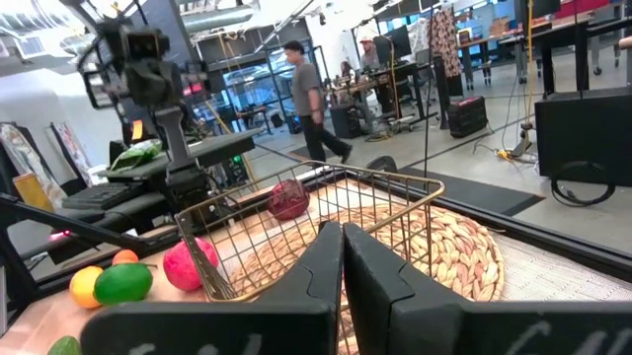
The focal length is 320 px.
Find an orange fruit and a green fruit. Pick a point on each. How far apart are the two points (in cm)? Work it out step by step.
Orange fruit: at (84, 279), depth ≈ 53.4 cm
Green fruit: at (123, 282), depth ≈ 49.3 cm
Difference across the image ≈ 9.2 cm
Depth difference = 53.4 - 49.3 = 4.1 cm
Total distance = sqrt(difference across the image^2 + depth difference^2) = sqrt(9.2^2 + 4.1^2) = 10.1 cm
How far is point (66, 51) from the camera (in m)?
4.430
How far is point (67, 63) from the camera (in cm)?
507.4
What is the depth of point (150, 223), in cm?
91.5
